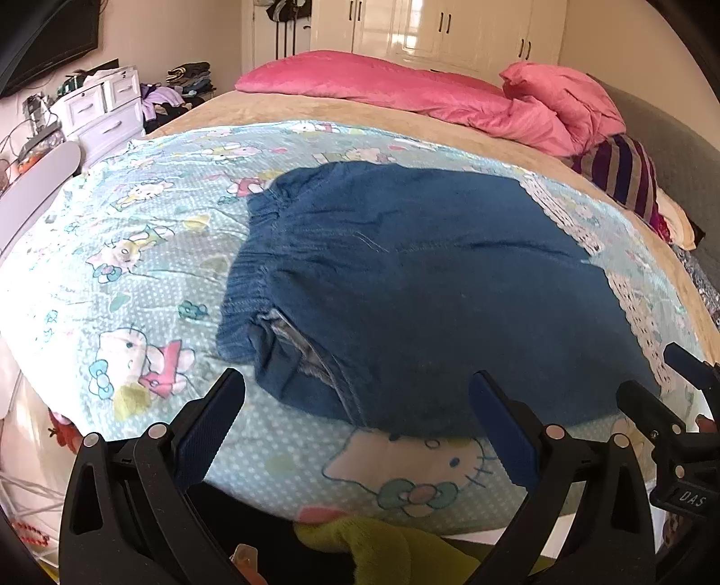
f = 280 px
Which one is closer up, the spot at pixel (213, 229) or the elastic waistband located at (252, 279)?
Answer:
elastic waistband located at (252, 279)
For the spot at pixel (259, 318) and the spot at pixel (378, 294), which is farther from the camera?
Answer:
spot at pixel (378, 294)
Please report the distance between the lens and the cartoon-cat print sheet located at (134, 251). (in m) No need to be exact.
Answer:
0.24
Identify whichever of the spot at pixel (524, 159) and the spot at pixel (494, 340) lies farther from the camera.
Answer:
spot at pixel (524, 159)
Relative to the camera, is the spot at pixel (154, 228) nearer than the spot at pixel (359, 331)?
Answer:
nope
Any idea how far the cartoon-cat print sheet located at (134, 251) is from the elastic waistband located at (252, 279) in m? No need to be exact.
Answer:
0.19
